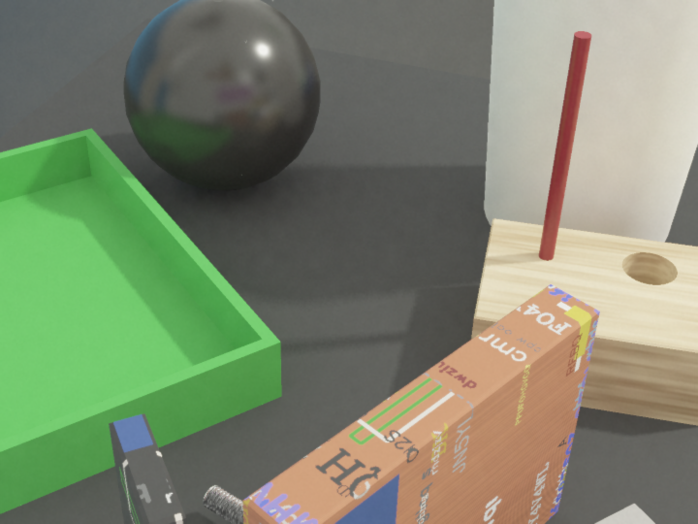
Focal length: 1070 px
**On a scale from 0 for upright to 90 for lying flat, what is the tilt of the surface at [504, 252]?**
approximately 90 degrees

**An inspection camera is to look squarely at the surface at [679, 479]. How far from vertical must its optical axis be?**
approximately 0 degrees

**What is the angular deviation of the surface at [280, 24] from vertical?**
approximately 53 degrees

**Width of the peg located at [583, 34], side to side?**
approximately 0.4 cm

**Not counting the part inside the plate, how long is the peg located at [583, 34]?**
approximately 6.9 cm

